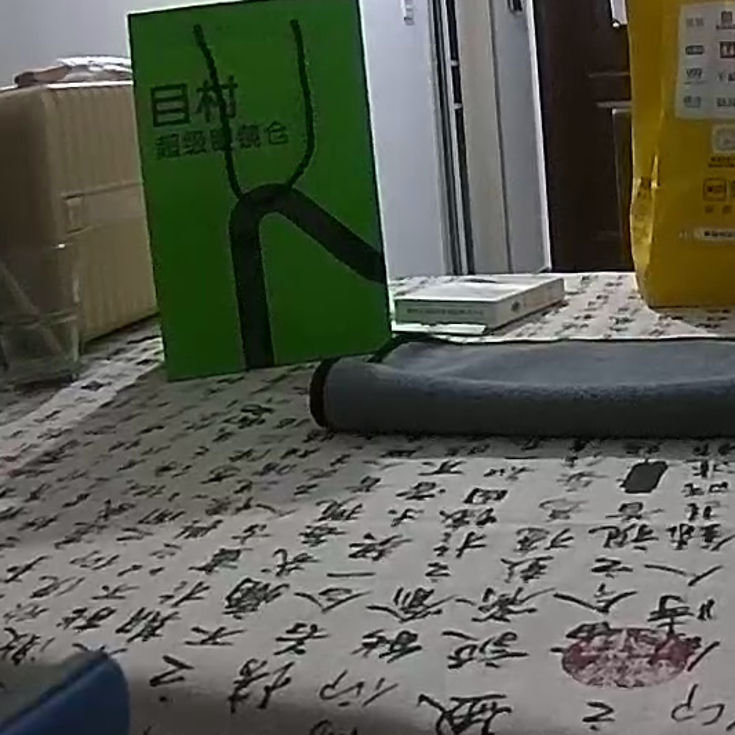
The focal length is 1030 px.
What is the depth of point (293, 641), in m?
0.34
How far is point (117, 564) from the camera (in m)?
0.42
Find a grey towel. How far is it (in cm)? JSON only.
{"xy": [687, 388], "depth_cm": 51.3}
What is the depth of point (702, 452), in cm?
49.9
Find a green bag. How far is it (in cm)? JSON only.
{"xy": [251, 101], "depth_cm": 69.6}
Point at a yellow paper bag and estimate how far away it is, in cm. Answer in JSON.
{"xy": [734, 21], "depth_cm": 74.3}
